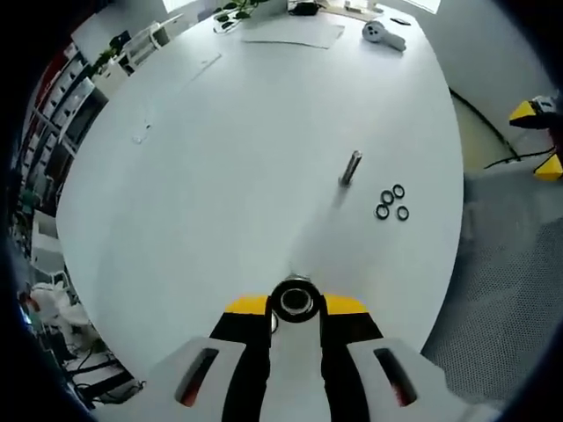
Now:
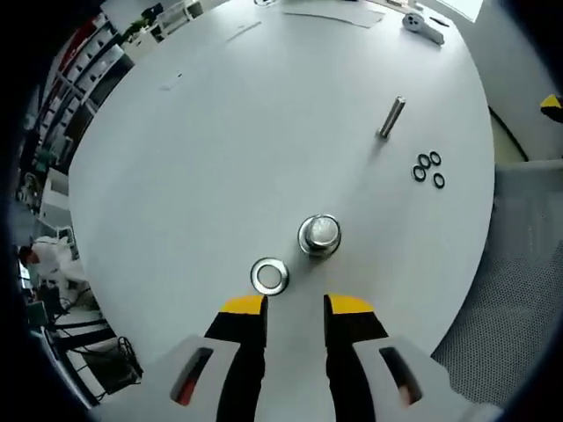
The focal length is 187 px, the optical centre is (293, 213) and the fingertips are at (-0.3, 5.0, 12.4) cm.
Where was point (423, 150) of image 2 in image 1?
[386, 187]
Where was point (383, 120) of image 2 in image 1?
[344, 171]
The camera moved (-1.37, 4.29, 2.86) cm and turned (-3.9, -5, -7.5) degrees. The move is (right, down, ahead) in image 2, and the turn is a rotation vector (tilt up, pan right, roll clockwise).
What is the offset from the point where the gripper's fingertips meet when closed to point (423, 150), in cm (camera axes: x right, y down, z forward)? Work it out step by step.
Match in image 1: (386, 187)
Lens distortion: too large to triangulate
Estimated depth ≈ 17.5 cm
Right of the camera ≈ 15.6 cm
Down from the camera ≈ -7.6 cm
Offset = (right, down, depth) − fingertips = (15.6, -7.6, 17.5) − (-0.3, 5.0, 12.4) = (15.9, -12.6, 5.1) cm
Between the fingers? no
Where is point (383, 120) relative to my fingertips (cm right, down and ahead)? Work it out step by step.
Match in image 1: (344, 171)
Lens distortion: too large to triangulate
Estimated depth ≈ 18.6 cm
Right of the camera ≈ 10.9 cm
Down from the camera ≈ -11.2 cm
Offset = (right, down, depth) − fingertips = (10.9, -11.2, 18.6) − (-0.3, 5.0, 12.4) = (11.2, -16.2, 6.2) cm
Between the fingers? no
